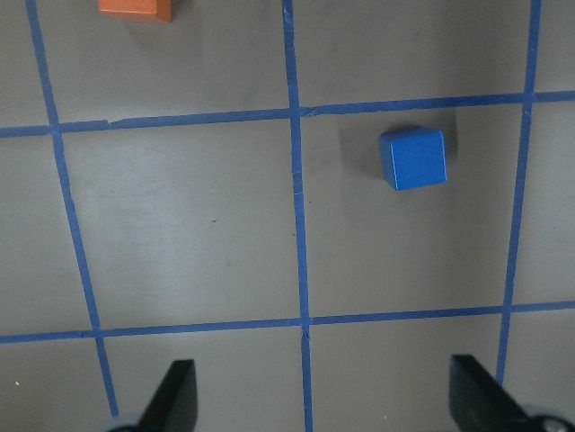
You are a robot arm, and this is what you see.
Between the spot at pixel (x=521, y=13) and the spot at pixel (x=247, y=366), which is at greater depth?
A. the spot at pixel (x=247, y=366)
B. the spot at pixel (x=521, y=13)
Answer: A
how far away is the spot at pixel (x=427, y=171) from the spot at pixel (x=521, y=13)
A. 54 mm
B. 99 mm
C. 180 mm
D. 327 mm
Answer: C
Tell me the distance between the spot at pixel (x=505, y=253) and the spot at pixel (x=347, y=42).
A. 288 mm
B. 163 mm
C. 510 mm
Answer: A
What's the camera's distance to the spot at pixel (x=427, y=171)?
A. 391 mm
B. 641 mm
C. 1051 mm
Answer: A
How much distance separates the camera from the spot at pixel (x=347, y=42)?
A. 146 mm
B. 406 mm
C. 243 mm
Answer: B
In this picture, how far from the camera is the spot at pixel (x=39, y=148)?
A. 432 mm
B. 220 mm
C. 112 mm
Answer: A
